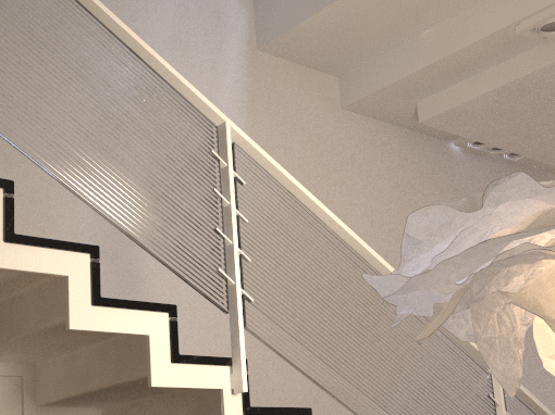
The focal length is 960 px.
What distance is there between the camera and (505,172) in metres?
6.53

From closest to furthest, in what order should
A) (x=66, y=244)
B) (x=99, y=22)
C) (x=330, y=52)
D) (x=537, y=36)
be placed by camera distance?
(x=66, y=244), (x=99, y=22), (x=537, y=36), (x=330, y=52)

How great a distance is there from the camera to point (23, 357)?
366cm

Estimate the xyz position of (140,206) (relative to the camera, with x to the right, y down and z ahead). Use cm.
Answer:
(-45, 0, 321)

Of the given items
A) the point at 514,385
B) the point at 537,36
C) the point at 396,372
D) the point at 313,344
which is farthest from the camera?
the point at 537,36

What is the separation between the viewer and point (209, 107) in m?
3.53

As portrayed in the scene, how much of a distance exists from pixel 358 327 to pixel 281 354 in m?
0.43

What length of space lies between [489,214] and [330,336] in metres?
1.75

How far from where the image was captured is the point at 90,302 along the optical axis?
3.04m

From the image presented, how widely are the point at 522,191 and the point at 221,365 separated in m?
1.78

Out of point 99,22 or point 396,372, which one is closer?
point 99,22

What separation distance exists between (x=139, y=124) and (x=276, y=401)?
1845 millimetres

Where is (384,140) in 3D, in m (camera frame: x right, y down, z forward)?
(0.64, -0.40, 5.74)

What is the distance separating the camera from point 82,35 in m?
3.25

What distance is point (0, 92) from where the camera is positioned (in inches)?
117

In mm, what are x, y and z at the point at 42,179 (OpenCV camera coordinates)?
(-991, -115, 4108)

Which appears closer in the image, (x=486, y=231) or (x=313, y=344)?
(x=486, y=231)

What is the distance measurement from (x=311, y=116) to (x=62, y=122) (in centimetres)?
244

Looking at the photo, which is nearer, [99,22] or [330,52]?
[99,22]

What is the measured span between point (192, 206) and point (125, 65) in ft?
1.75

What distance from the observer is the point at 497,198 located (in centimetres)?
178

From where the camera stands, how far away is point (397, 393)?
379 cm

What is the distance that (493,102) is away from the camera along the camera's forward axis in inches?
209
